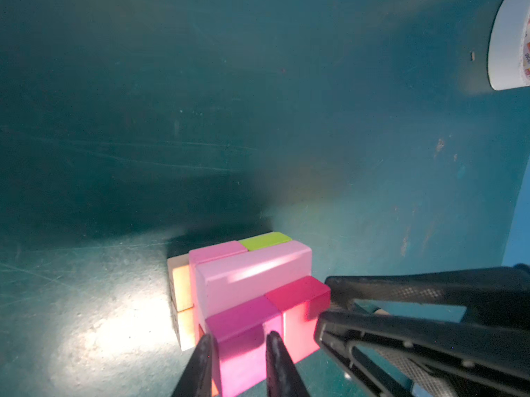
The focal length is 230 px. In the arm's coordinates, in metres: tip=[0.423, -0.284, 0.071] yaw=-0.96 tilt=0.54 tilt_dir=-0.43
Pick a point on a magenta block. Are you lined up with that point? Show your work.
Magenta block: pixel (241, 340)
Spot straight below the gripper: (237, 341)
Gap right in the picture ≈ 0.001 m
Gap up in the picture ≈ 0.000 m
Picture right, in the arm's axes = (cos(yaw), sin(yaw)) = (cos(-0.96), sin(-0.96)) = (0.574, -0.819)
Picture up, in the arm's axes = (-sin(yaw), cos(yaw)) = (0.819, 0.574)
Move = gap right * picture right + gap up * picture up = 0.001 * (0.574, -0.819) + 0.000 * (0.819, 0.574) = (0.001, -0.001) m
Target = tip + move = (0.423, -0.284) + (0.001, -0.001) = (0.424, -0.285) m
Length of the move = sqrt(0.001^2 + (-0.001)^2) = 0.001 m
Lined up (within 0.02 m)? 0.001 < 0.02, so yes
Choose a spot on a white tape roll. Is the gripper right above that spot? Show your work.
White tape roll: pixel (521, 36)
Spot straight below the gripper: (237, 341)
Gap right in the picture ≈ 0.328 m
Gap up in the picture ≈ 0.174 m
Picture right, in the arm's axes = (cos(yaw), sin(yaw)) = (cos(-0.96), sin(-0.96)) = (0.574, -0.819)
Picture up, in the arm's axes = (-sin(yaw), cos(yaw)) = (0.819, 0.574)
Move = gap right * picture right + gap up * picture up = 0.328 * (0.574, -0.819) + 0.174 * (0.819, 0.574) = (0.331, -0.169) m
Target = tip + move = (0.423, -0.284) + (0.331, -0.169) = (0.754, -0.453) m
Length of the move = sqrt(0.331^2 + (-0.169)^2) = 0.372 m
Lined up (within 0.02 m)? 0.372 >= 0.02, so no
